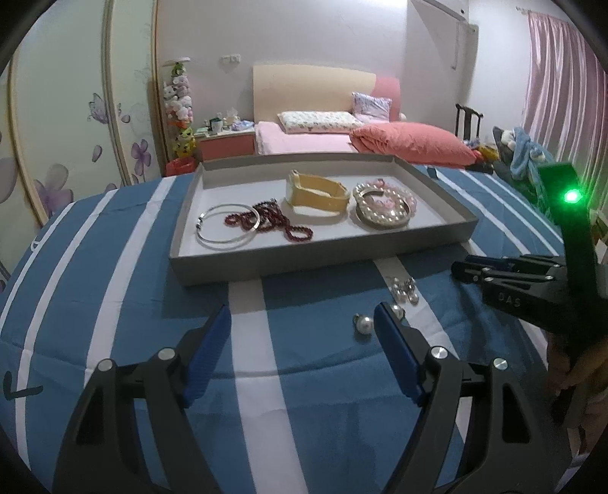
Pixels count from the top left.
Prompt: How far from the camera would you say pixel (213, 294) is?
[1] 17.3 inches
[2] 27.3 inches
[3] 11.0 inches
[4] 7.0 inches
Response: 4

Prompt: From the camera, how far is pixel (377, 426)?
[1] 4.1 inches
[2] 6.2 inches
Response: 1

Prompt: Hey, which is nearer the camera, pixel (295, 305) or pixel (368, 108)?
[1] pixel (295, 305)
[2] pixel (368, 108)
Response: 1

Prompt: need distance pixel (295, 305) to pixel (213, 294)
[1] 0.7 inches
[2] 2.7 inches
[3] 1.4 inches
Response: 2

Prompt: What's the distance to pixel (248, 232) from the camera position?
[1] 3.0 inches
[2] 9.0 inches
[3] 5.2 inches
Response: 2

